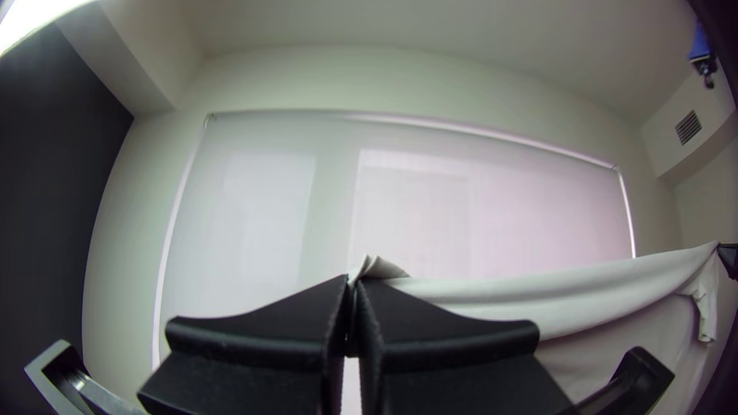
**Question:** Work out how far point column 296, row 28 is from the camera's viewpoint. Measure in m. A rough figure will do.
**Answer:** Roughly 0.94 m.

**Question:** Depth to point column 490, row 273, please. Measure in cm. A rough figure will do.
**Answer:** Roughly 65 cm.

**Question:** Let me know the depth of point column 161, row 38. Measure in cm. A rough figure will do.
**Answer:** Roughly 77 cm.

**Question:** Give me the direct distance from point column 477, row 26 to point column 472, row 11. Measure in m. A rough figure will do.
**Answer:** Roughly 0.08 m.

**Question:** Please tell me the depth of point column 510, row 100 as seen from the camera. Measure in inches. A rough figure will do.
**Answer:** Roughly 34 in.

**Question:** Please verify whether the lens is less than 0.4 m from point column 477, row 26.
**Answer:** No.

